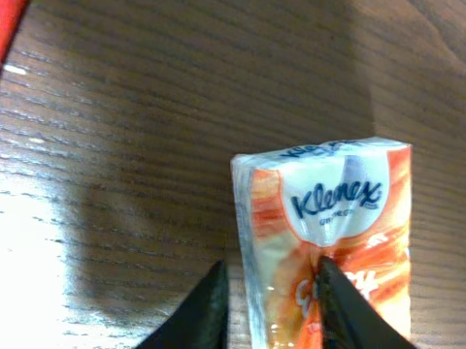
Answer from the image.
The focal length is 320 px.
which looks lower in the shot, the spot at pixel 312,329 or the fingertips The spot at pixel 312,329.
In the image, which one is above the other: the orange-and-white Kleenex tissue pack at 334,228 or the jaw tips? The orange-and-white Kleenex tissue pack at 334,228.
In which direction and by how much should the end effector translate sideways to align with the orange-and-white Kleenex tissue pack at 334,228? Right: 1.9 centimetres.
